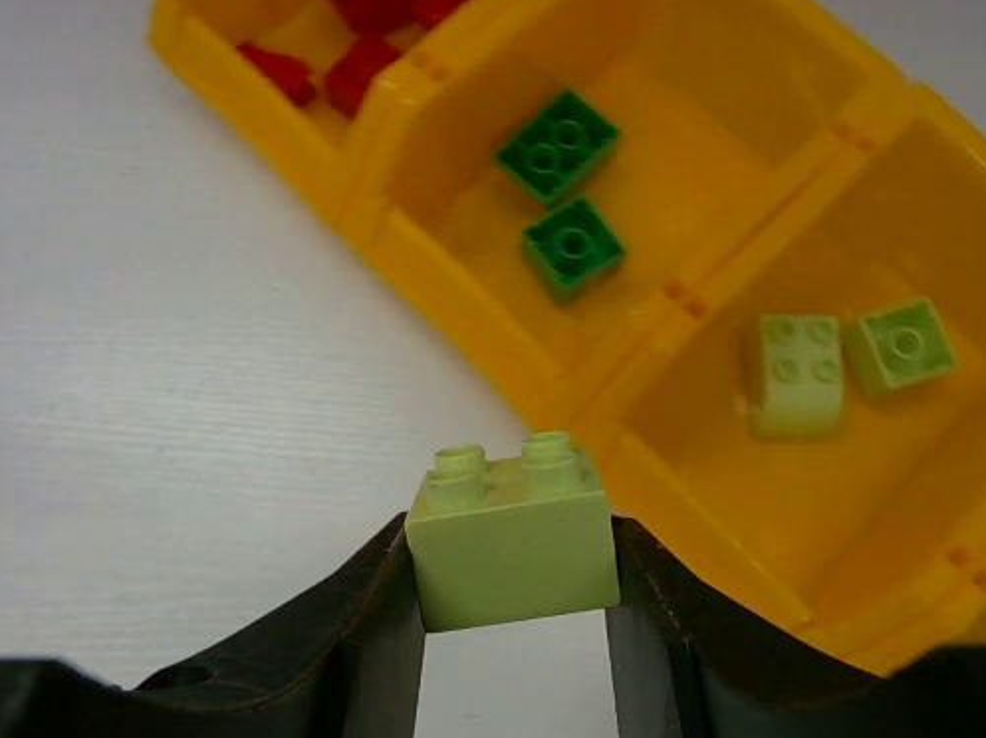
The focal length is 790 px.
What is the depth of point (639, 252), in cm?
33.5
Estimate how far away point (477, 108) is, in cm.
29.0
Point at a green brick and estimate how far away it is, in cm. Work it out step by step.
Position in the image: (510, 540)
Edge pixels: (410, 545), (610, 515)
Size in pixels = √((610 - 410)² + (545 - 515)²) = 202 px
Real size ≈ 3.1 cm
Distance = focal length × real size / size in pixels = 790 × 3.1 / 202 = 12.1 cm
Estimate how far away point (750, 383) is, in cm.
31.9
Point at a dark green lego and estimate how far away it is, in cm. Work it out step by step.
Position in the image: (572, 246)
Edge pixels: (538, 270), (606, 225)
Size in pixels = √((606 - 538)² + (270 - 225)²) = 82 px
Real size ≈ 3.4 cm
Distance = focal length × real size / size in pixels = 790 × 3.4 / 82 = 32.8 cm
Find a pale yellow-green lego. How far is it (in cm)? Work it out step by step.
Position in the image: (796, 356)
Edge pixels: (796, 316), (796, 439)
Size in pixels = 439 - 316 = 123 px
Real size ≈ 4.9 cm
Distance = focal length × real size / size in pixels = 790 × 4.9 / 123 = 31.5 cm
